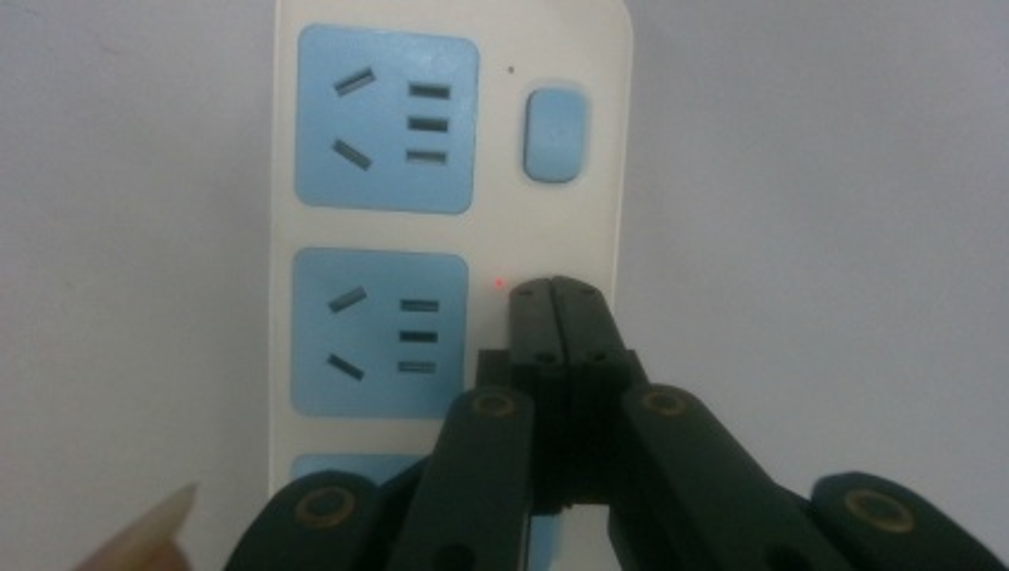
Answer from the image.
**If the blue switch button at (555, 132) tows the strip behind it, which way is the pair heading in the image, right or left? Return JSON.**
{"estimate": "right"}

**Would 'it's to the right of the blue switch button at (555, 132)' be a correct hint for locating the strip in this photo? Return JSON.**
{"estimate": "no"}

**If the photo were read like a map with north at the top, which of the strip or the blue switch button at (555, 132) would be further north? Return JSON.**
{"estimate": "the blue switch button"}

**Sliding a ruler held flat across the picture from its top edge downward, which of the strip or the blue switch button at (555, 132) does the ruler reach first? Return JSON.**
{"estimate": "the blue switch button"}

